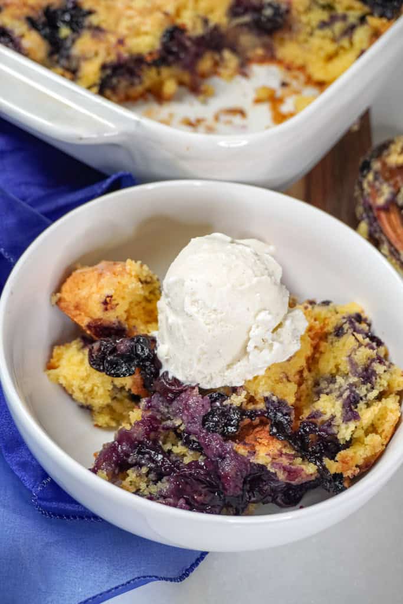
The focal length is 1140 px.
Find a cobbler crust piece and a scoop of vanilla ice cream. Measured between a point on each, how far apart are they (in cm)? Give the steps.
Cobbler crust piece: pixel (111, 298), depth ≈ 42.3 cm
Scoop of vanilla ice cream: pixel (225, 312), depth ≈ 40.0 cm
Difference in the image plane ≈ 4.2 cm
Depth difference = 42.3 - 40.0 = 2.3 cm
Total distance = √(difference in the image plane² + depth difference²) = √(4.2² + 2.3²) = 4.8 cm
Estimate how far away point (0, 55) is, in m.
0.458
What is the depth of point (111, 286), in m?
0.426
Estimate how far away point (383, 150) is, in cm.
50.3
